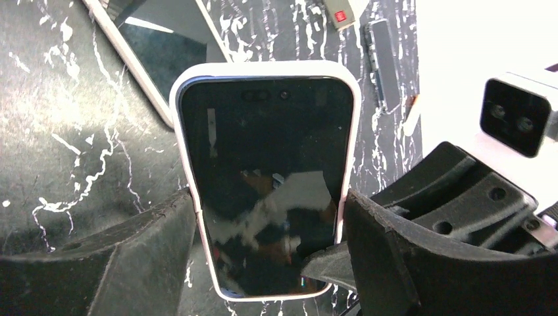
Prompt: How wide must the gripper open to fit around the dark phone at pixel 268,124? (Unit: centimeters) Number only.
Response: 6.6

